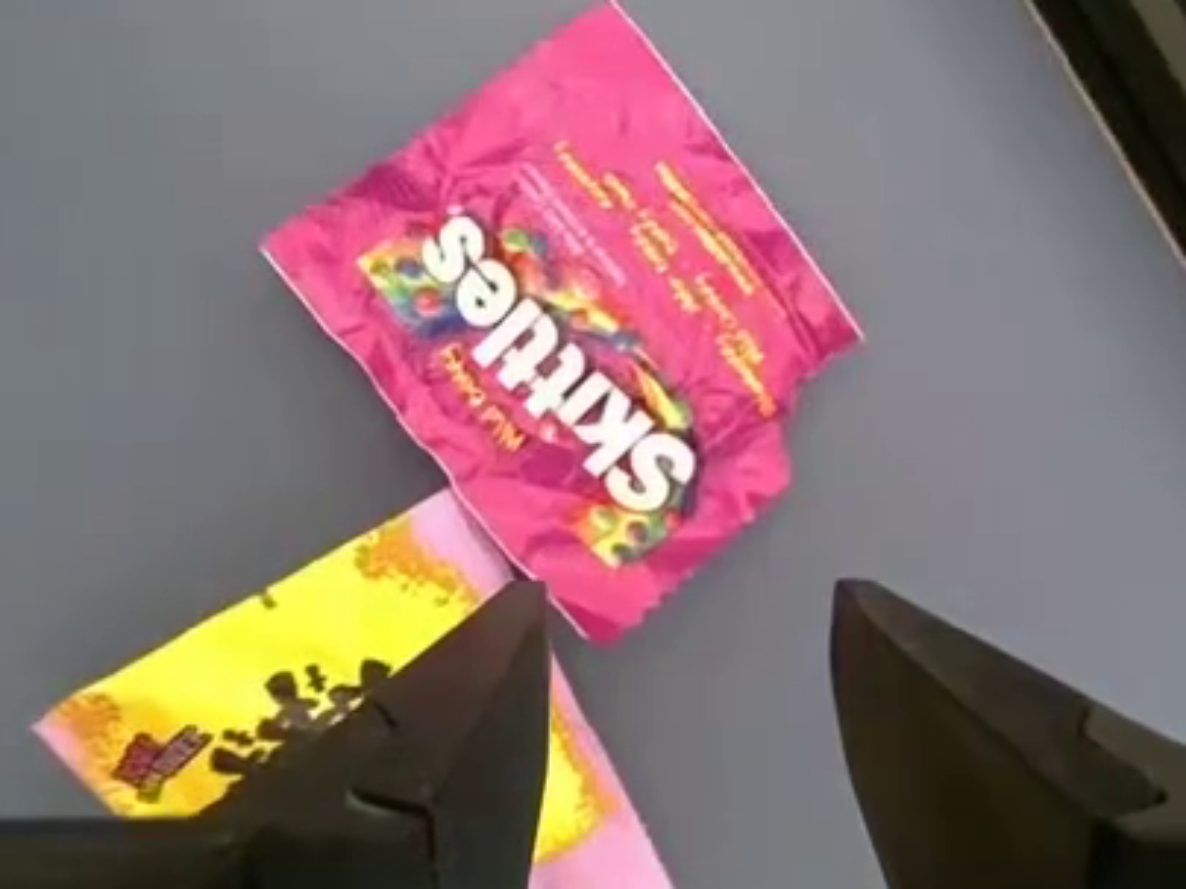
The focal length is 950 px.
Query: If the image were rotated 180 degrees, which side of the magenta square packet at (556, 274) would the yellow square packet at (268, 670) be on, right or left?
Result: right
Query: After a horizontal flip of the picture, which one should I tell a viewer is the leftmost, the yellow square packet at (268, 670) or the magenta square packet at (556, 274)?
Result: the magenta square packet
